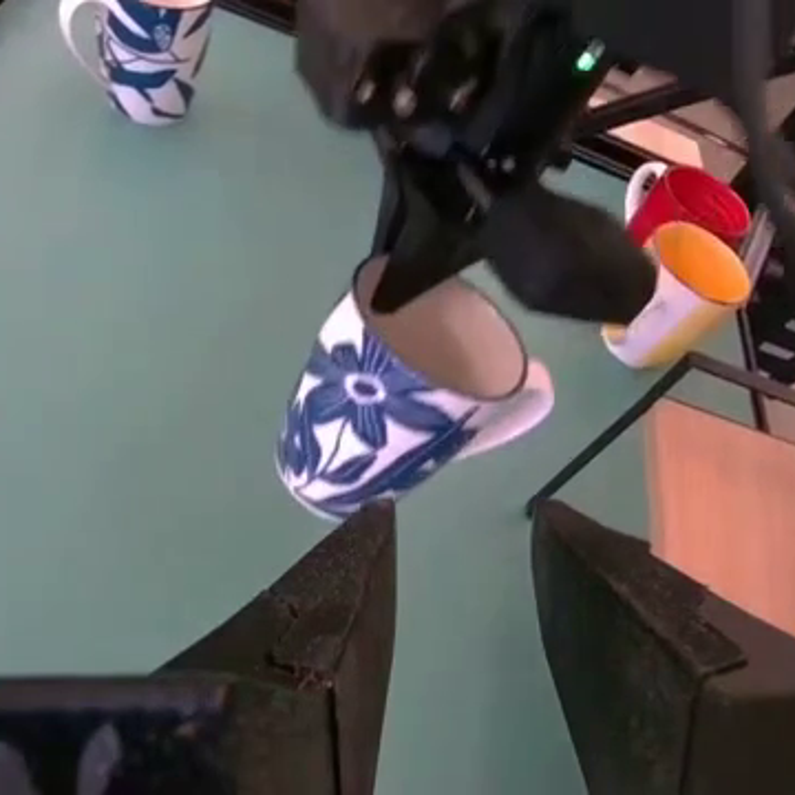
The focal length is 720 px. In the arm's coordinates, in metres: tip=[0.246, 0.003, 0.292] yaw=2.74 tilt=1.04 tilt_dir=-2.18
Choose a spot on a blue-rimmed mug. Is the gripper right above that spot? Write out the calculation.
Blue-rimmed mug: at (422, 389)
Going straight down, the gripper lands: below the picture
Offset right in the picture ≈ 0.034 m
Offset up in the picture ≈ 0.118 m
Picture right, in the arm's axes = (cos(yaw), sin(yaw)) = (cos(2.74), sin(2.74)) = (-0.920, 0.391)
Picture up, in the arm's axes = (-sin(yaw), cos(yaw)) = (-0.391, -0.920)
Move = offset right * picture right + offset up * picture up = 0.034 * (-0.920, 0.391) + 0.118 * (-0.391, -0.920) = (-0.077, -0.095) m
New position = tip + move = (0.246, 0.003) + (-0.077, -0.095) = (0.169, -0.092) m
Length of the move = sqrt((-0.077)^2 + (-0.095)^2) = 0.122 m
Lined up (within 0.02 m)? 0.122 >= 0.02, so no
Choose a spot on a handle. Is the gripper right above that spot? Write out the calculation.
Handle: at (511, 418)
Going straight down, the gripper lands: below the picture
Offset right in the picture ≈ 0.077 m
Offset up in the picture ≈ 0.123 m
Picture right, in the arm's axes = (cos(yaw), sin(yaw)) = (cos(2.74), sin(2.74)) = (-0.920, 0.391)
Picture up, in the arm's axes = (-sin(yaw), cos(yaw)) = (-0.391, -0.920)
Move = offset right * picture right + offset up * picture up = 0.077 * (-0.920, 0.391) + 0.123 * (-0.391, -0.920) = (-0.119, -0.083) m
New position = tip + move = (0.246, 0.003) + (-0.119, -0.083) = (0.127, -0.080) m
Length of the move = sqrt((-0.119)^2 + (-0.083)^2) = 0.145 m
Lined up (within 0.02 m)? 0.145 >= 0.02, so no
